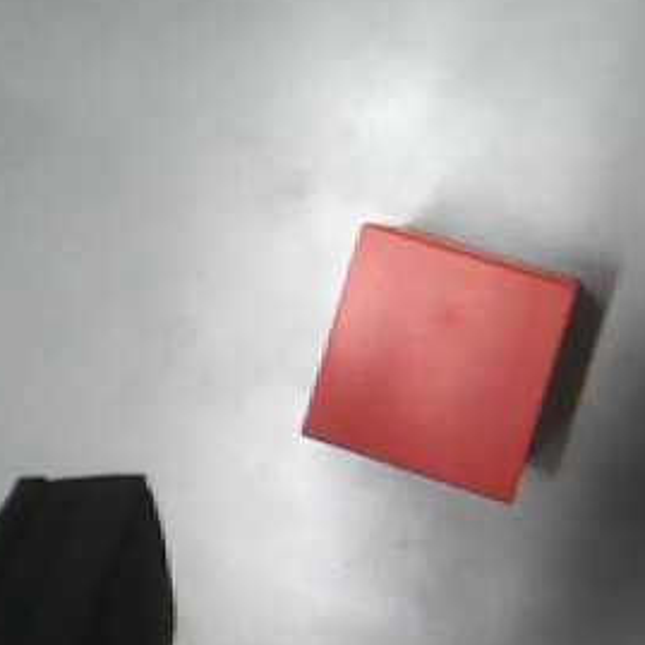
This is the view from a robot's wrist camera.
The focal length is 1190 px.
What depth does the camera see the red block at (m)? The distance between the lens and the red block is 0.189 meters.
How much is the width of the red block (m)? To fit around the red block, the fingers should spread 0.035 meters.
